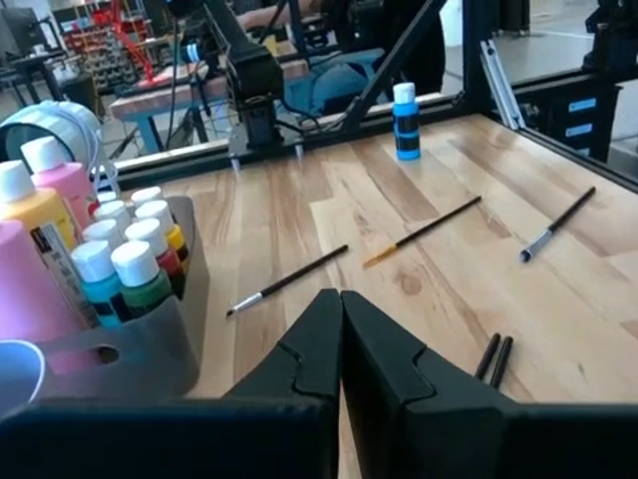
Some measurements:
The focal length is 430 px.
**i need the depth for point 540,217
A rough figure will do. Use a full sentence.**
Relative to the camera, point 540,217 sits at a depth of 428 millimeters.

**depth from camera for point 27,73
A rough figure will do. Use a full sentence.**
Measured from the camera, point 27,73 is 4230 millimeters away.

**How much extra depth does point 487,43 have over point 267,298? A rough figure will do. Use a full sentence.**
The distance from the camera to point 487,43 exceeds that to point 267,298 by 283 millimeters.

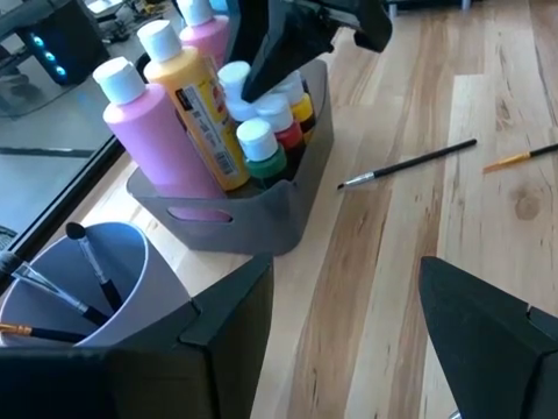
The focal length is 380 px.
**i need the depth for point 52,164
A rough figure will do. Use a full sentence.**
Relative to the camera, point 52,164 sits at a depth of 2464 millimeters.

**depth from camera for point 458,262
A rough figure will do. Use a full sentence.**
Measured from the camera, point 458,262 is 272 millimeters away.

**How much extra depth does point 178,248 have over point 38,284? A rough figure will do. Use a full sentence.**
The distance from the camera to point 178,248 exceeds that to point 38,284 by 169 millimeters.

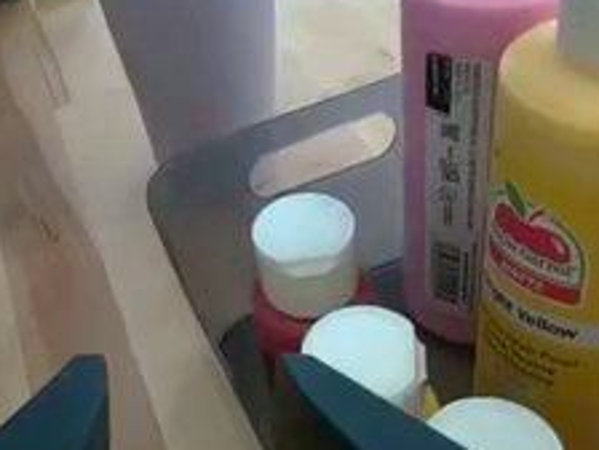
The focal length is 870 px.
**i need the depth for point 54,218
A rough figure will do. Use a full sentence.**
Relative to the camera, point 54,218 sits at a depth of 403 millimeters.

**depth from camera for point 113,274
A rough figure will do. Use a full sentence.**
Measured from the camera, point 113,274 is 372 millimeters away.

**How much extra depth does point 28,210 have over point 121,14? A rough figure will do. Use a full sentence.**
The distance from the camera to point 28,210 exceeds that to point 121,14 by 68 millimeters.

